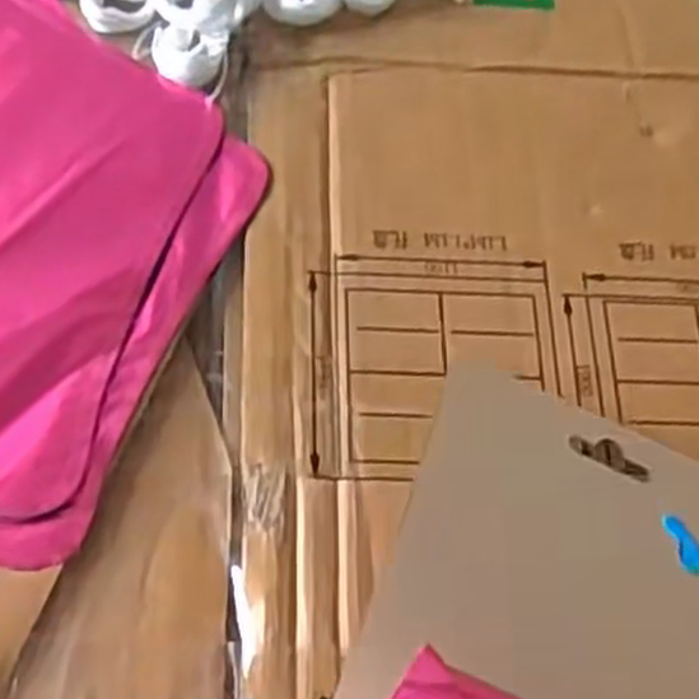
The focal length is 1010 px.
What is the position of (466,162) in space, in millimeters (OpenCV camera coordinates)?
(43, -69, 375)

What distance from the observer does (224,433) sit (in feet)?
1.056

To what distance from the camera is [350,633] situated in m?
0.295

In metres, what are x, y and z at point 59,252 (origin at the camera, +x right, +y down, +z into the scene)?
(-0.097, -0.032, 0.331)

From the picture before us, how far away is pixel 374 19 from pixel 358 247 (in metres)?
0.105

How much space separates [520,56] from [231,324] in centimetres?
16.4

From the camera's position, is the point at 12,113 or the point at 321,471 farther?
the point at 12,113

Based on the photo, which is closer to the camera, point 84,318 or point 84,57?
point 84,318

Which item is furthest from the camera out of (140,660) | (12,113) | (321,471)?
(12,113)

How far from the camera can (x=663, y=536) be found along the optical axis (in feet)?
1.026

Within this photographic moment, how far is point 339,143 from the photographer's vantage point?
14.64 inches

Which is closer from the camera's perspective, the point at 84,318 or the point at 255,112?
the point at 84,318

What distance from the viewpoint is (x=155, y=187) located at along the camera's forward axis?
0.349m

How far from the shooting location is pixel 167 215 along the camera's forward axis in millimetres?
344

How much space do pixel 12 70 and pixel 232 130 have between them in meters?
0.086

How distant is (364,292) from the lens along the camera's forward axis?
0.346 meters

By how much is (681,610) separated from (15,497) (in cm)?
20.1

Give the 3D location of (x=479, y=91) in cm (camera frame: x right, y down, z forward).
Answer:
(4.9, -9.9, 39.2)

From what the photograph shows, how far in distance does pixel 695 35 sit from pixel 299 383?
222mm

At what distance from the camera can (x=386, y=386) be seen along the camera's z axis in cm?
33.1

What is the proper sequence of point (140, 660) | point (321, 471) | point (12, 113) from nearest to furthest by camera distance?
point (140, 660), point (321, 471), point (12, 113)

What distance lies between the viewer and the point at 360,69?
0.389 metres

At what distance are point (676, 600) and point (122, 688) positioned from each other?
16.5 centimetres
